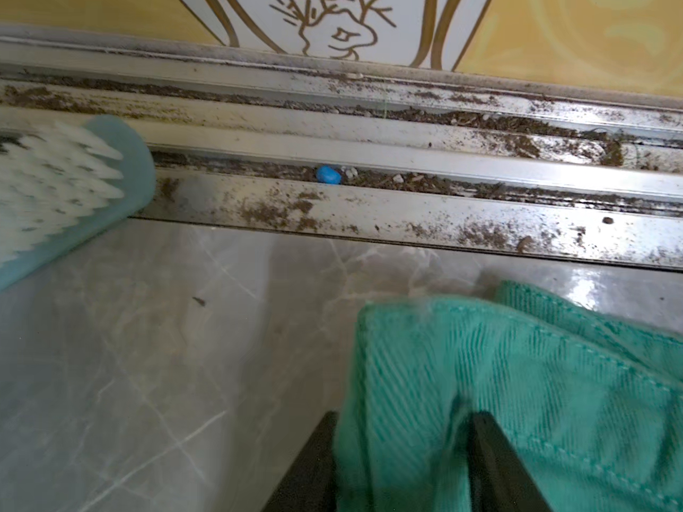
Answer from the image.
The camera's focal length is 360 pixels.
If the picture were rotated 90 degrees to the left, would the dirty aluminium rail @ (433, 221) sit above or below the small blue blob @ (329, 174)?
above
If a robot wrongly reported which side of the small blue blob @ (329, 174) the dirty aluminium rail @ (433, 221) is on, what did it report, right or left?
left
